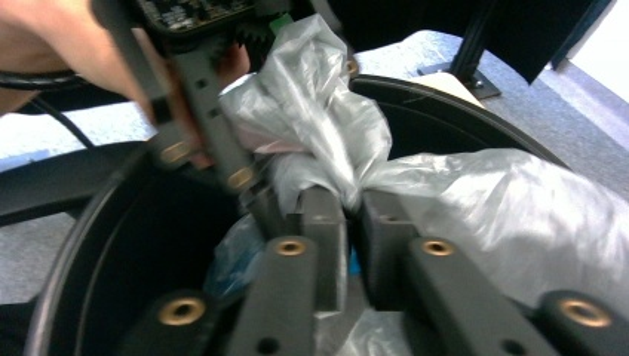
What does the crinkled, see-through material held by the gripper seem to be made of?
Thin plastic
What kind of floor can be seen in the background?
The floor looks like grey carpet.
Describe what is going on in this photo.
Dark gripper fingers with brass-coloured fittings are pinching a crumpled, translucent plastic liner over a round black bin. Another dark gripper-like mechanism and part of a person's hand are at the upper left, also near the plastic. Grey flooring is visible around the bin.
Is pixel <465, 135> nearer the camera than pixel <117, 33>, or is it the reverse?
pixel <117, 33>
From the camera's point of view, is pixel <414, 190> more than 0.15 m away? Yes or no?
no
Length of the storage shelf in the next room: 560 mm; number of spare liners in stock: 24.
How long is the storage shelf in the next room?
560 mm
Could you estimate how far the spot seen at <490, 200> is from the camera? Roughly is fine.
0.10 m
